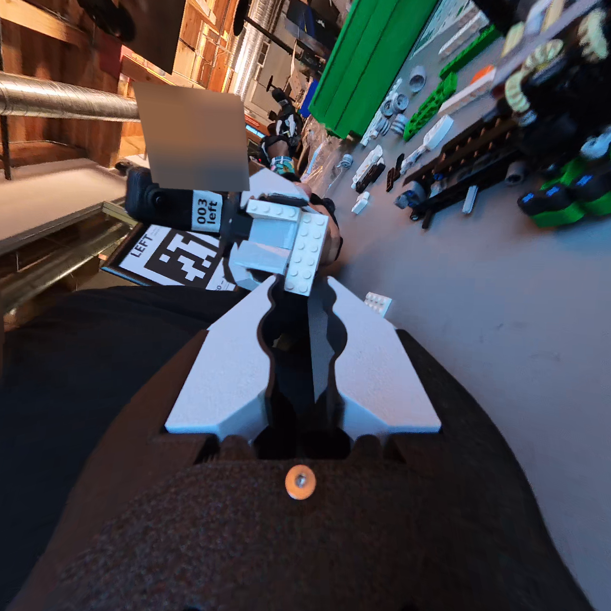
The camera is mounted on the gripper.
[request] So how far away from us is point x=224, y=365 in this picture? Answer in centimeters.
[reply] Estimated at 8.0 cm.
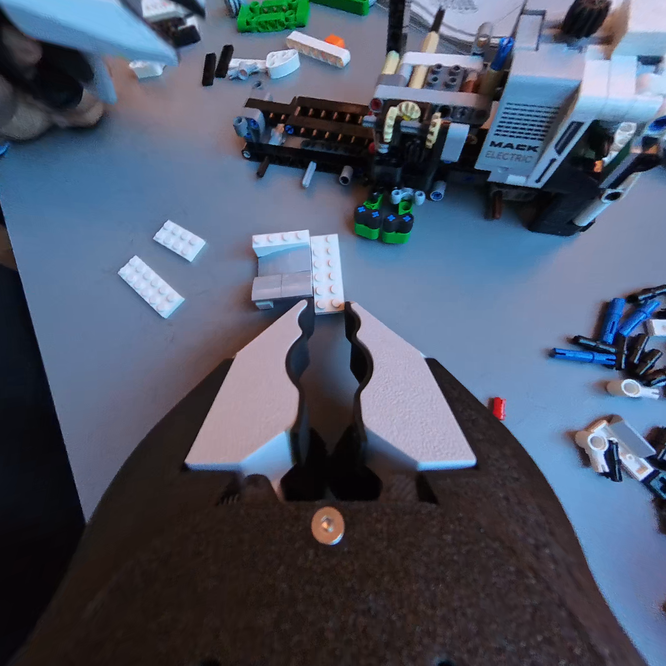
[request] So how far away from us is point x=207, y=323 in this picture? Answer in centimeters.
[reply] Estimated at 16.4 cm.
